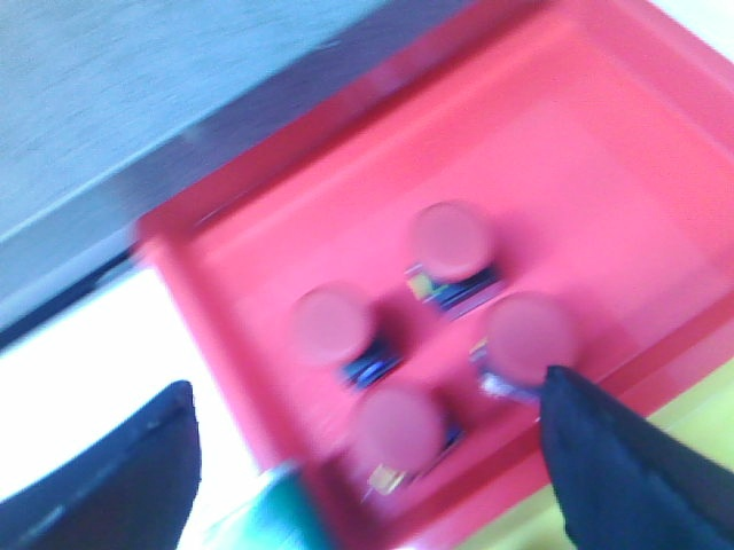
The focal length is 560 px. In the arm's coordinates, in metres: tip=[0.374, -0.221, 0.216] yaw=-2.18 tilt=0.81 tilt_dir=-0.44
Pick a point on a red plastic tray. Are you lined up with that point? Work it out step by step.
Red plastic tray: pixel (582, 123)
Where the gripper would land, going straight down: (430, 468)
Error right in the picture ≈ 0.097 m
Error up in the picture ≈ 0.195 m
Picture right, in the arm's axes = (cos(yaw), sin(yaw)) = (cos(-2.18), sin(-2.18)) = (-0.572, -0.820)
Picture up, in the arm's axes = (-sin(yaw), cos(yaw)) = (0.820, -0.572)
Move = error right × picture right + error up × picture up = 0.097 × (-0.572, -0.820) + 0.195 × (0.820, -0.572) = (0.104, -0.191) m
Goal = tip + move = (0.374, -0.221) + (0.104, -0.191) = (0.478, -0.412) m
Length of the move = √(0.104² + (-0.191)²) = 0.217 m
Lined up (within 0.02 m)? 0.217 ≥ 0.02, so no
